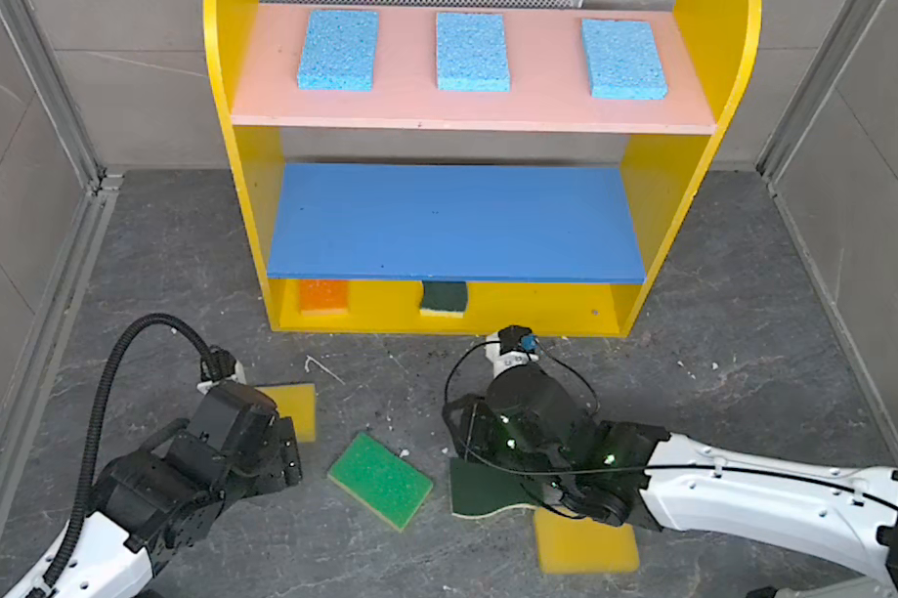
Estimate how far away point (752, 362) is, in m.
0.999
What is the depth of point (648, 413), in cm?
94.4
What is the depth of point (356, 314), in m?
1.031
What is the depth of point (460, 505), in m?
0.854
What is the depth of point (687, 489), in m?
0.556
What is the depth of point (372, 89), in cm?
73.5
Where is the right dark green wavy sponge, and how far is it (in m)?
(438, 294), 1.029 m
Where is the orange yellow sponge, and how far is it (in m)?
(319, 295), 1.043 m
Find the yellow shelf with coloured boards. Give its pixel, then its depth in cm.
(539, 162), 126.5 cm
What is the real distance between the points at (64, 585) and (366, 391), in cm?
51.7
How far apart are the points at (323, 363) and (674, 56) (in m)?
0.596
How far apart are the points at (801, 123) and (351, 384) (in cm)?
83.3
